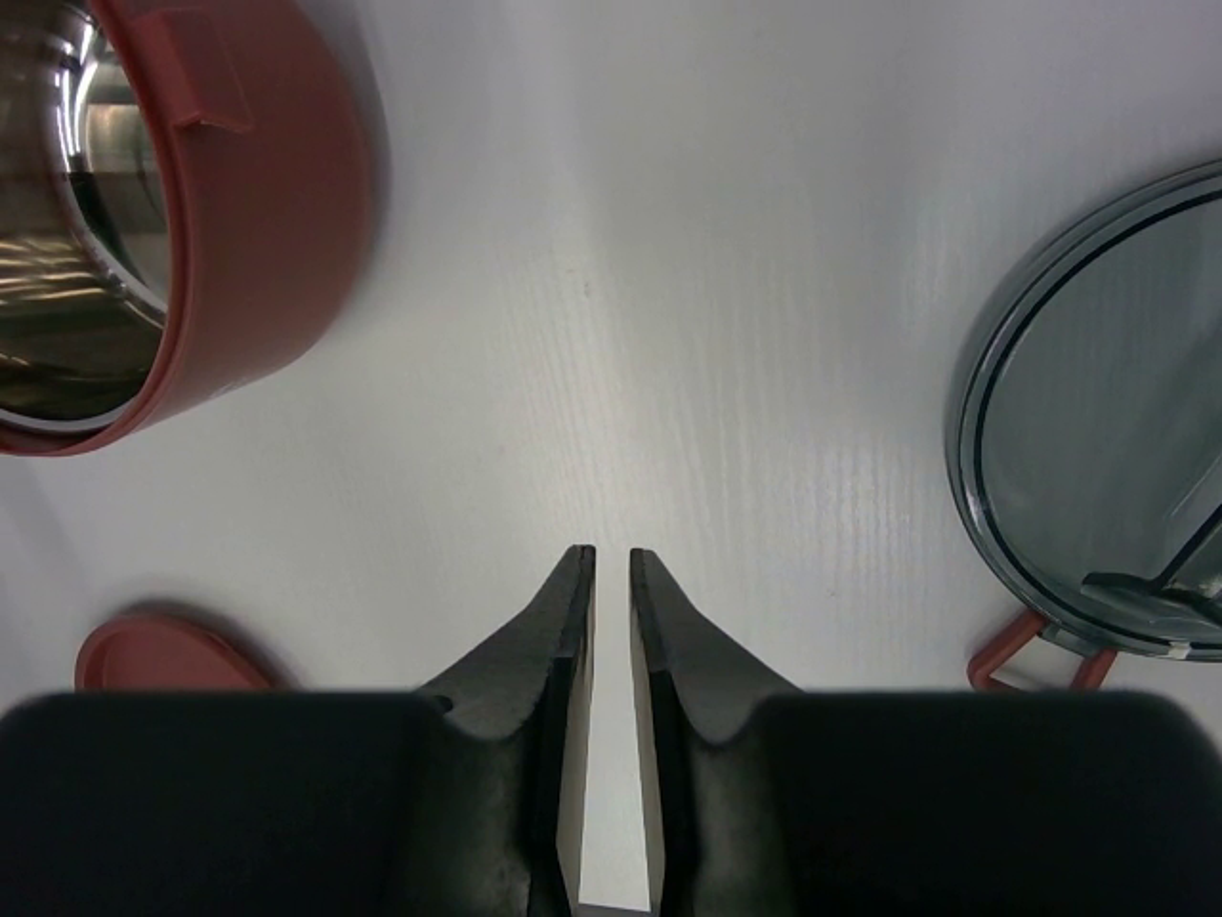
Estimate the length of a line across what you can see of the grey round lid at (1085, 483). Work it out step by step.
True size ≈ 12.4 cm
Endpoints: (1085, 220), (1085, 637)
Apparent size = 637 - 220 = 417 px
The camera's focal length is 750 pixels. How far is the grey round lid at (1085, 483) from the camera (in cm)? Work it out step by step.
Depth = focal length * true size / apparent size = 750 * 12.4 / 417 = 22.3 cm
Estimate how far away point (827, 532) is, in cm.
25.2
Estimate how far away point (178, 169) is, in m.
0.161
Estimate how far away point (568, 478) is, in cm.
27.0
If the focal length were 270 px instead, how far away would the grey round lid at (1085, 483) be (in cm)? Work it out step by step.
Depth = focal length * true size / apparent size = 270 * 12.4 / 417 = 8.0 cm
